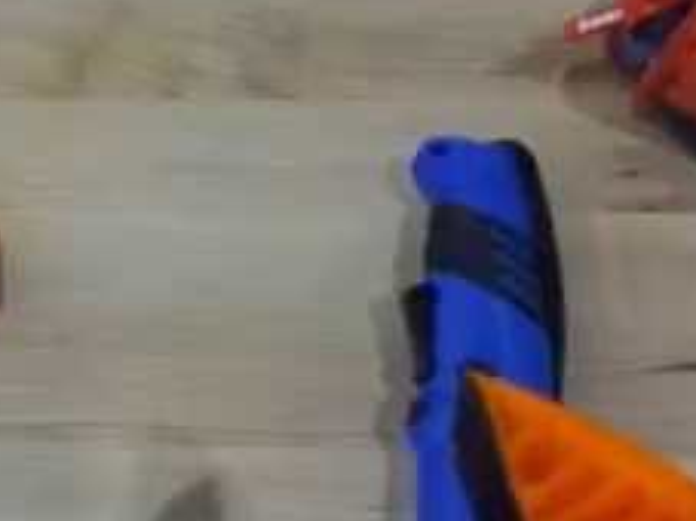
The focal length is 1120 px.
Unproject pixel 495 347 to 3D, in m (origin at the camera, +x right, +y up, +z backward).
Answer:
(0.048, -0.030, -0.382)

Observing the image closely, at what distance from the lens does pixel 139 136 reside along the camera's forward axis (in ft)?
1.441

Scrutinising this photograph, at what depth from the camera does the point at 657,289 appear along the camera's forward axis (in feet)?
1.420

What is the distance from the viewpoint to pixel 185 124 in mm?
442

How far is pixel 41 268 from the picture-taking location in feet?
1.381

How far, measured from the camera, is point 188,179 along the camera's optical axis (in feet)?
1.428

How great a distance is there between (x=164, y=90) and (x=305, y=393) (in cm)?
13.4

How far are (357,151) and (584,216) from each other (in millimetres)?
88

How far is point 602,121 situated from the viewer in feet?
1.481

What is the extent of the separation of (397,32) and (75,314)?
16.9 cm

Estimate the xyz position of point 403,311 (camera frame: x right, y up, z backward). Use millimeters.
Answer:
(19, -18, -407)

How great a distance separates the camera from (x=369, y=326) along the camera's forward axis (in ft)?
1.385

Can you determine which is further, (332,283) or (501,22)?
(501,22)

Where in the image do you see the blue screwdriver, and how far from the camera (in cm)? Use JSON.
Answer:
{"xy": [479, 274], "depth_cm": 39.1}

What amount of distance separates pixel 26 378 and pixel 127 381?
39 millimetres

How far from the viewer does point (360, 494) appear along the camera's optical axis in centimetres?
40.3

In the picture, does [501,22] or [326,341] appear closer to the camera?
[326,341]
